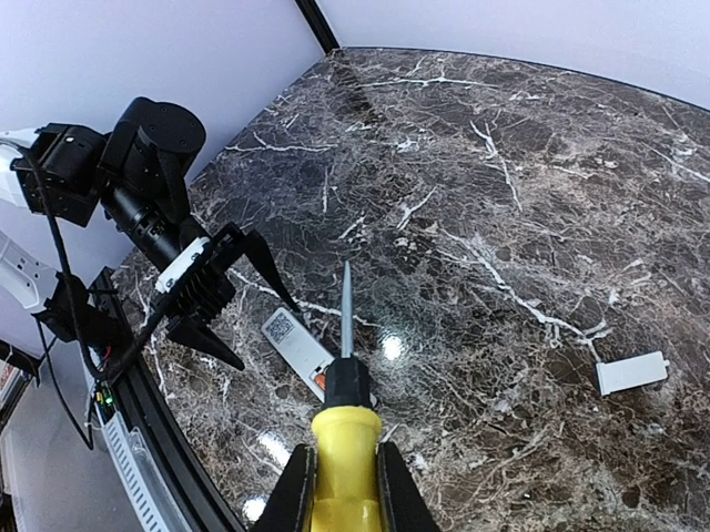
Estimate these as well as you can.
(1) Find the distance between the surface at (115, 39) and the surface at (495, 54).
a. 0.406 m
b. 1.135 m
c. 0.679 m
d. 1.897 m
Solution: c
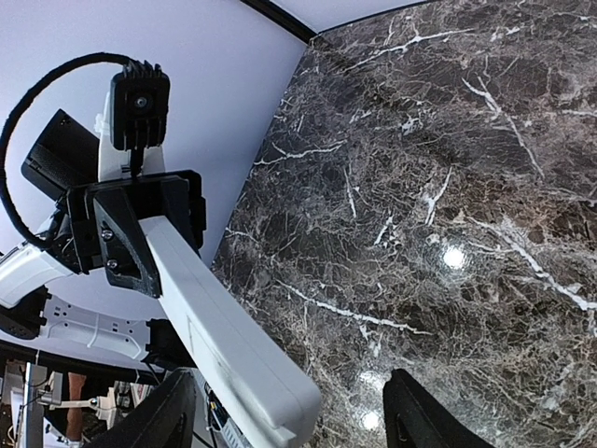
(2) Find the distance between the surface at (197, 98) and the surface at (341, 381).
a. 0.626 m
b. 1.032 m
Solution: a
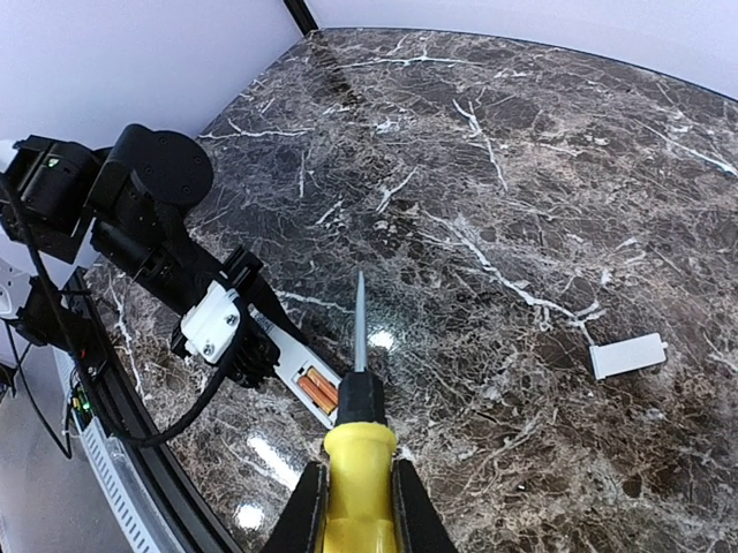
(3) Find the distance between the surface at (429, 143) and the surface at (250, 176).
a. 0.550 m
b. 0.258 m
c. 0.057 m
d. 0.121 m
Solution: b
